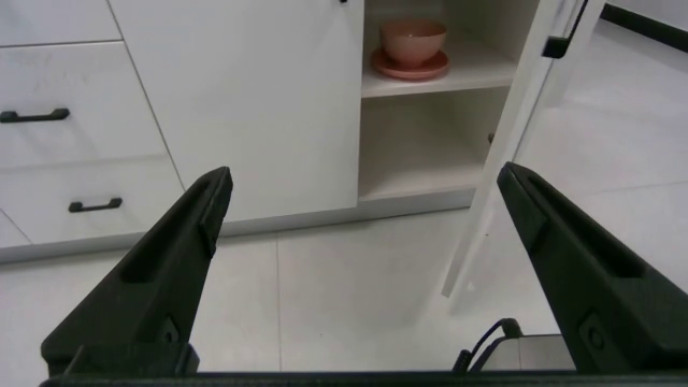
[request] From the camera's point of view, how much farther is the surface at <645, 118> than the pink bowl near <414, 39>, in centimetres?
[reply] 70.5
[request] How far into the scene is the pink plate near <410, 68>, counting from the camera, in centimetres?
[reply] 73.2
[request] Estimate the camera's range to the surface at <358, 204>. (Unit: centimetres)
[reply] 92.1
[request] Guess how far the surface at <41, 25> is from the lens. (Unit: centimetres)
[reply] 52.0
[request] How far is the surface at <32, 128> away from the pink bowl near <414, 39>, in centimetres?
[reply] 72.3
